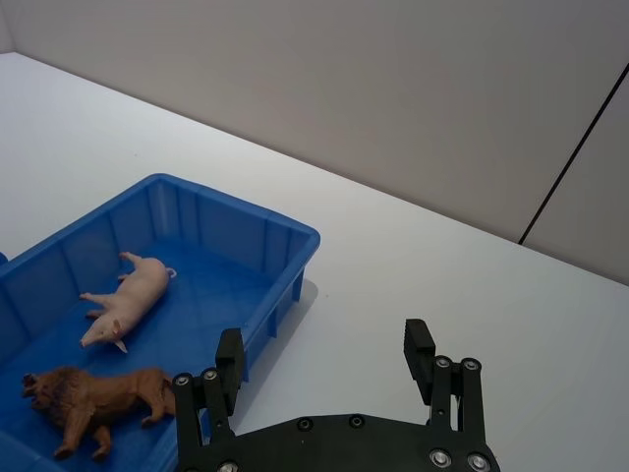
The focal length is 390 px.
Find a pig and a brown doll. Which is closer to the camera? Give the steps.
Pig: at (141, 289), depth ≈ 31.6 cm
Brown doll: at (80, 402), depth ≈ 24.1 cm
Compare the depths: 24.1 < 31.6
Closer: brown doll
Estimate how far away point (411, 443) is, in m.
0.105
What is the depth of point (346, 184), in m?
0.538
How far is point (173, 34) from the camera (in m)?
0.569
